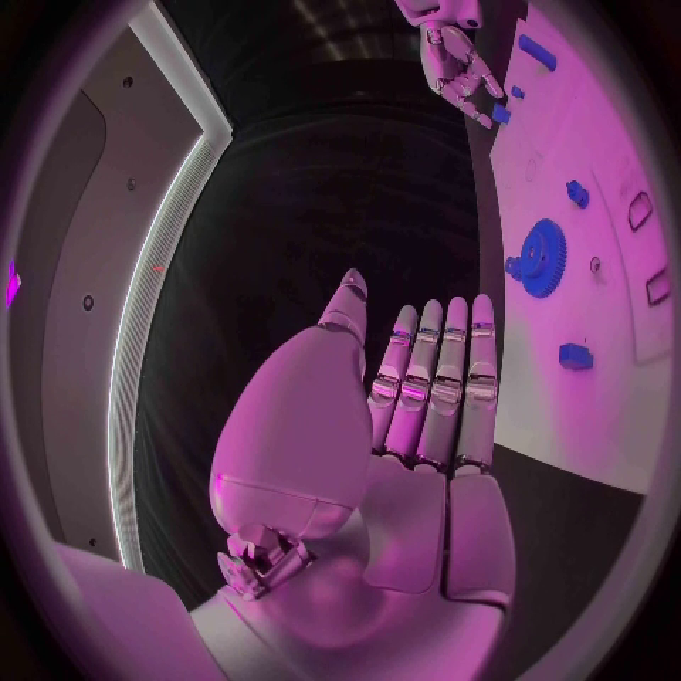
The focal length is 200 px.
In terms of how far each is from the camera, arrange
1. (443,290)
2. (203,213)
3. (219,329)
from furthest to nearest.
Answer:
(203,213) → (219,329) → (443,290)

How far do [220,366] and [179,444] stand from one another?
0.403 meters

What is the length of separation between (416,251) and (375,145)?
503 mm

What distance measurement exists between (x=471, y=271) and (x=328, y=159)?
0.714m

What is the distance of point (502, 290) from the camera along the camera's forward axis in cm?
19.2

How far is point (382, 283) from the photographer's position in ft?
1.942

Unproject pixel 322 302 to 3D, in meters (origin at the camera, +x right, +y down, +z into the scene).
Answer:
(-0.068, -0.100, 0.619)

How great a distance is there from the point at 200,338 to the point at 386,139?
3.615 ft

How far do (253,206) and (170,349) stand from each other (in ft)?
2.323

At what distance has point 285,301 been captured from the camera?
2.122 ft

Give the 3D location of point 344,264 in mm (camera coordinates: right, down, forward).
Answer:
(0, -206, 628)

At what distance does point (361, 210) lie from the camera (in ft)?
2.148

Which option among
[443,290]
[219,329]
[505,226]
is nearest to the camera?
[505,226]

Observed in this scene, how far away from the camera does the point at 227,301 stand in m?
0.707

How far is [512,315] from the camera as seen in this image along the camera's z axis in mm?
171

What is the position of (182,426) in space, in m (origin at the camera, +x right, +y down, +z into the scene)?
(-0.723, 0.303, 0.660)

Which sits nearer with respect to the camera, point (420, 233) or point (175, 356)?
point (420, 233)

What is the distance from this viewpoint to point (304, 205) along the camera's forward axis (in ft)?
2.336

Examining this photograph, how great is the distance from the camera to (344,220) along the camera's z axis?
660 mm

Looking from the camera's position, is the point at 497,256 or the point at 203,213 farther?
the point at 203,213

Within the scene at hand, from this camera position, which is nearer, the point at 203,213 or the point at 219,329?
the point at 219,329

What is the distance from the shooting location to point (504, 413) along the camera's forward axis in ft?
0.546

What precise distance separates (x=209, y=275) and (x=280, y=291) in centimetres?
43.4
